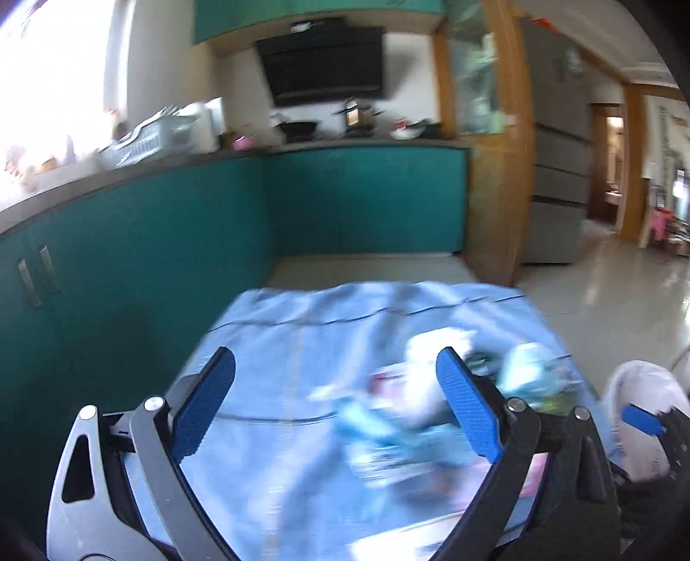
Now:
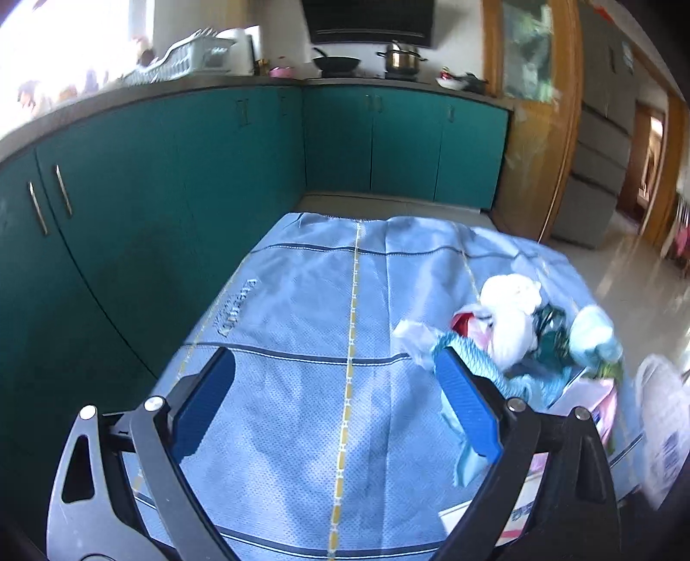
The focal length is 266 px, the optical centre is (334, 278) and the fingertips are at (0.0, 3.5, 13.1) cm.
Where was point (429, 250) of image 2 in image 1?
[367, 315]
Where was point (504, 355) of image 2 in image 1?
[414, 409]
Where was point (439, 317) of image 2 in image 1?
[365, 378]
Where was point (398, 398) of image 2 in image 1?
[327, 449]
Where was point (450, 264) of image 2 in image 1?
[386, 325]
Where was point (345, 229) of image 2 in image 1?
[291, 304]
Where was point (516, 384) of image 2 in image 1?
[426, 435]
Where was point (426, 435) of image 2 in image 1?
[349, 479]
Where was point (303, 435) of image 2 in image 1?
[247, 479]
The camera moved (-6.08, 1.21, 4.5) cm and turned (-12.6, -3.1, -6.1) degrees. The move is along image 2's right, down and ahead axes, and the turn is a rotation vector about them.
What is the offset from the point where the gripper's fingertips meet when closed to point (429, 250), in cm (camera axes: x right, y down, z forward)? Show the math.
Same point in image 1: (367, 315)
Lens distortion: too large to triangulate
Depth: about 34.4 cm
Right of the camera: about 13.0 cm
Down from the camera: about -3.7 cm
From the fingertips = (right, down, depth) - fingertips = (13.0, -3.7, 34.4) - (0.0, 3.5, 13.1) = (13.0, -7.2, 21.3) cm
Would the fingertips close on that exact spot? no
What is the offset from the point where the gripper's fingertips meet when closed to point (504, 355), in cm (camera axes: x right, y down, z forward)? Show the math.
Same point in image 1: (414, 409)
Lens distortion: too large to triangulate
Depth: about 16.7 cm
Right of the camera: about 13.1 cm
Down from the camera: about 5.9 cm
From the fingertips = (right, down, depth) - fingertips = (13.1, 5.9, 16.7) - (0.0, 3.5, 13.1) = (13.1, 2.4, 3.6) cm
Would the fingertips close on that exact spot? no
